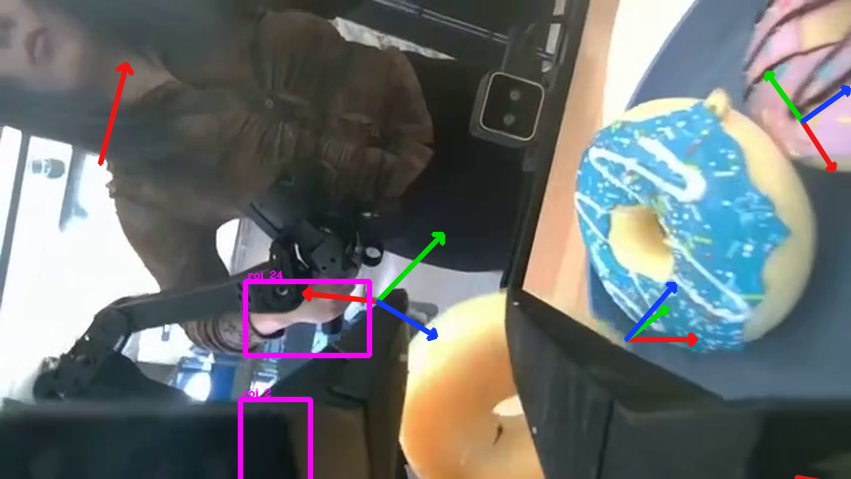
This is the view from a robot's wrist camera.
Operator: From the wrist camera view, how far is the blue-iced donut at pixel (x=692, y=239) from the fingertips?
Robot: About 7 centimeters.
